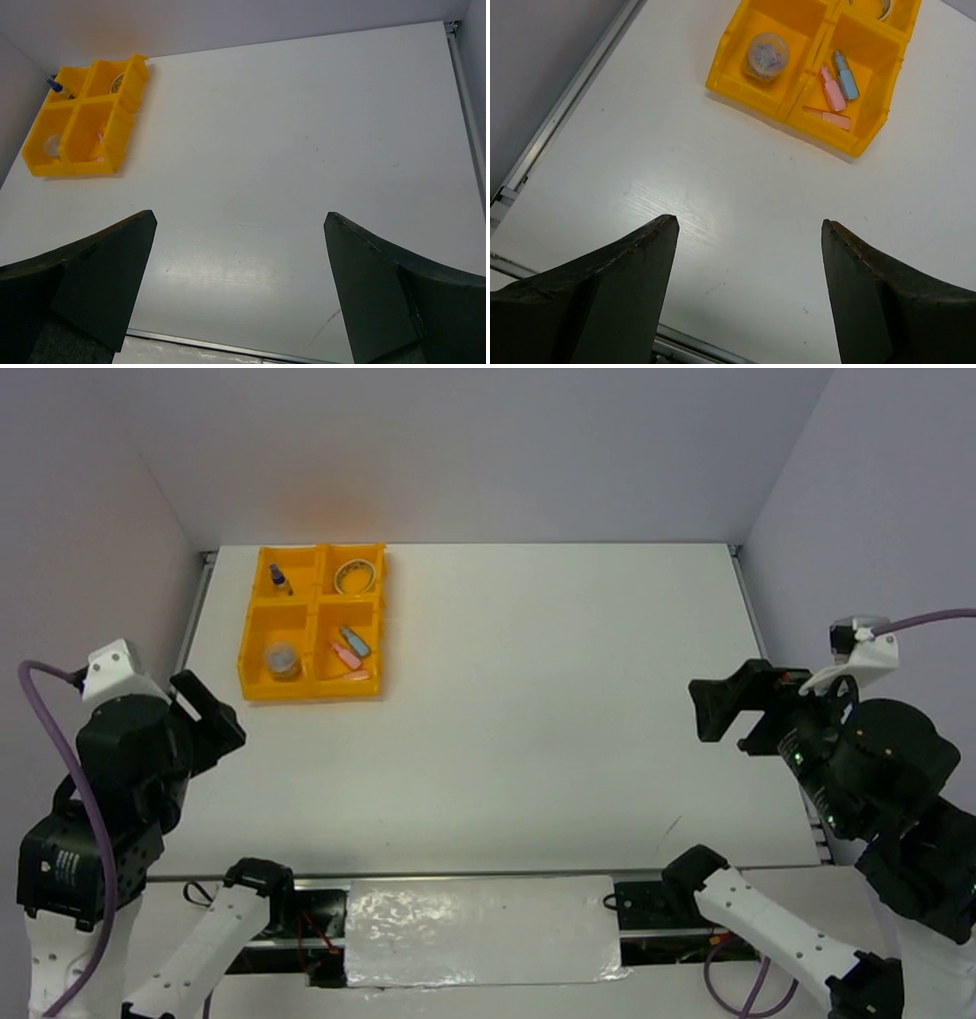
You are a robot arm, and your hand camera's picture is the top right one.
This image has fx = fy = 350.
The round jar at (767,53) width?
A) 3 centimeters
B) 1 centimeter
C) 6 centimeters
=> C
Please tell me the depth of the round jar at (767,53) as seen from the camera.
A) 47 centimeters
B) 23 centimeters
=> A
